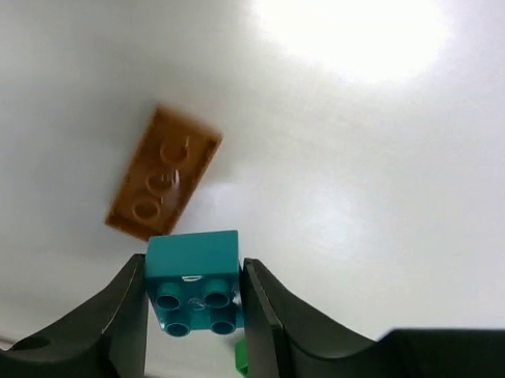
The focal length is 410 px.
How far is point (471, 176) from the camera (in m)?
0.20
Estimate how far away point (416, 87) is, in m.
0.18
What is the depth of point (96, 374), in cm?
6.5
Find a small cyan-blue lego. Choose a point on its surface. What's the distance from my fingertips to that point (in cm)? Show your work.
Where the fingertips would meet: at (196, 263), depth ≈ 14.9 cm
Small cyan-blue lego: at (193, 285), depth ≈ 12.5 cm
Ahead = object depth - fingertip depth = 12.5 - 14.9 = -2.4 cm
Right of the fingertips ≈ 0.0 cm
Down from the fingertips ≈ 0.3 cm
Total distance = sqrt(ahead^2 + right^2 + down^2) = sqrt((-2.4)^2 + 0.0^2 + 0.3^2) = 2.4 cm
